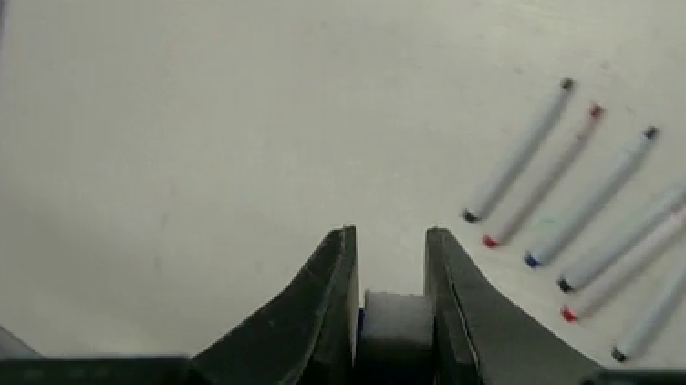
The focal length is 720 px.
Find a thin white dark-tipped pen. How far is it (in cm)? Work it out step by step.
Pixel: (488, 196)
Opposite edges: (469, 220), (573, 84)
Apparent span = √((573 - 469)² + (220 - 84)²) = 171 px
Actual span ≈ 8.7 cm
Depth = focal length × actual span / apparent span = 720 × 8.7 / 171 = 36.6 cm
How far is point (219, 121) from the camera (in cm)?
48.4
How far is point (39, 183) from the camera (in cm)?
59.8
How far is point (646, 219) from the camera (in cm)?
32.4
